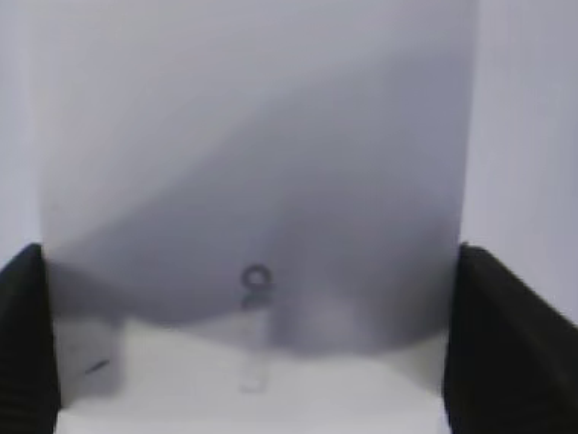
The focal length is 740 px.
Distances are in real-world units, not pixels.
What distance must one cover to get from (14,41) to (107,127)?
0.702 ft

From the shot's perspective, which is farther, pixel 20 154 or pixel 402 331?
pixel 20 154

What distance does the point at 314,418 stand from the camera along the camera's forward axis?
12.5cm

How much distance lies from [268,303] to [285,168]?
22 millimetres

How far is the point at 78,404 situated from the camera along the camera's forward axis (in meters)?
0.12

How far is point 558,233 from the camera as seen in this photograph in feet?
1.07

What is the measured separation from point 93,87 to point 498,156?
0.24m

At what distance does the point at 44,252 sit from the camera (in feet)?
0.36

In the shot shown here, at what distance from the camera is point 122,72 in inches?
3.98

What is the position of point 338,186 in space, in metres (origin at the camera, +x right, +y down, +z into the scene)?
(0.007, -0.004, 0.109)

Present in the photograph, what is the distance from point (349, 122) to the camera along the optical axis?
0.11 metres

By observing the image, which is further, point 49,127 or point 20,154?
point 20,154

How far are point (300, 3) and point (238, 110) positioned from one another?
0.67 inches

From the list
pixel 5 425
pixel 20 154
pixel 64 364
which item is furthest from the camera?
pixel 20 154

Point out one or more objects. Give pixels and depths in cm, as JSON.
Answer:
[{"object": "eraser", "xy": [248, 87], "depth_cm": 10.3}]

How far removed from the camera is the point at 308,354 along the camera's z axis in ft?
0.39

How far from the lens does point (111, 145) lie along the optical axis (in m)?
0.10

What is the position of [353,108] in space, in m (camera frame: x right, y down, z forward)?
(0.009, -0.015, 0.105)
